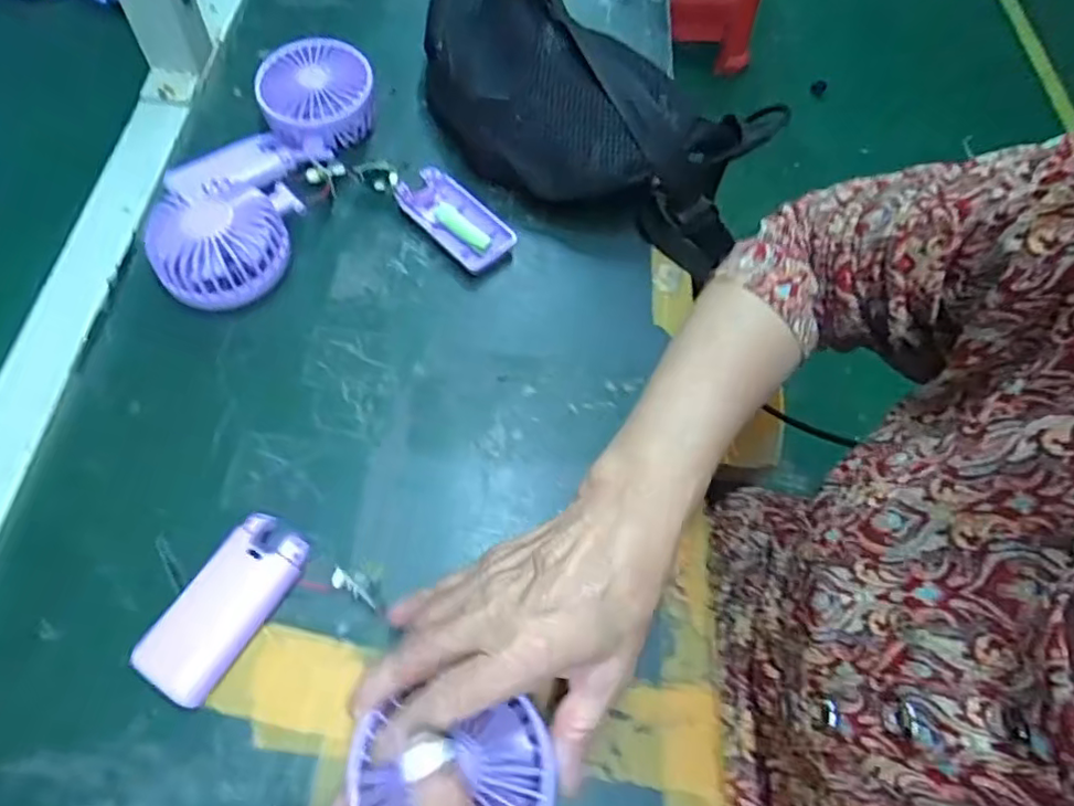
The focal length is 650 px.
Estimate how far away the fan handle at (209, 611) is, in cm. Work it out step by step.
Opposite edges: (280, 526), (155, 689)
Physical size ~ 10.9 cm
Size in the image = sqrt((280 - 155)**2 + (689 - 526)**2) = 205 px
Distance = focal length * physical size / size in the image = 650 * 10.9 / 205 = 34.6 cm
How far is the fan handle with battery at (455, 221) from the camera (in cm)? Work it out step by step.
Opposite edges: (402, 180), (495, 266)
Physical size ~ 9.3 cm
Size in the image = sqrt((495 - 402)**2 + (266 - 180)**2) = 127 px
Distance = focal length * physical size / size in the image = 650 * 9.3 / 127 = 47.6 cm
